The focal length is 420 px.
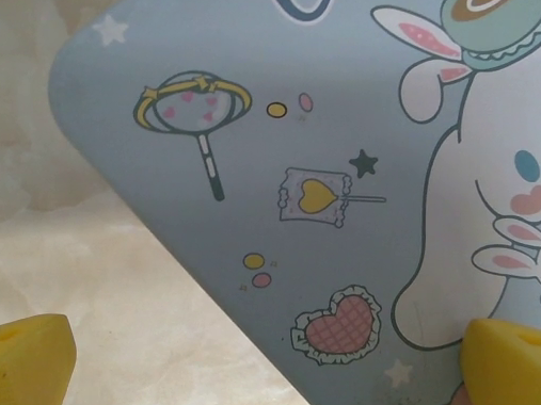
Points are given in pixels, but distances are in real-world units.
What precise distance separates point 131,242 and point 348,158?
94mm

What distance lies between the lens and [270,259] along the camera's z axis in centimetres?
9.1

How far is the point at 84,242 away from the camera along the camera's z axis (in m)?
0.150

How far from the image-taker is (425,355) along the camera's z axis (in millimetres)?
96

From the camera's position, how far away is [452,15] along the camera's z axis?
91 mm

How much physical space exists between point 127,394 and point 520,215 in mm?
141

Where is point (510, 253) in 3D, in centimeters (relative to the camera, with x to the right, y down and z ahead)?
(5.5, 1.2, 9.7)

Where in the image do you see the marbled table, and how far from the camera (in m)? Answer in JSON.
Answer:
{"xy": [16, 246], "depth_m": 0.145}

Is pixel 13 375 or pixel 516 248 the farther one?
pixel 516 248

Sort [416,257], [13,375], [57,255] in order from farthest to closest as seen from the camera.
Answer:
1. [57,255]
2. [416,257]
3. [13,375]

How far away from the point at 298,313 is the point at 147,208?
39mm

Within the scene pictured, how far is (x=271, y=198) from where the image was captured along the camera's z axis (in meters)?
0.090

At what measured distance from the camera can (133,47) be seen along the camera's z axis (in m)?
0.085

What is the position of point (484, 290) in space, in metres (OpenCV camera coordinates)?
(0.049, 0.020, 0.097)

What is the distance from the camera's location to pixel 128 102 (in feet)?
0.280

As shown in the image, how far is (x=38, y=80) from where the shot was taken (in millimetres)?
145

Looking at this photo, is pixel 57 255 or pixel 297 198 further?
pixel 57 255
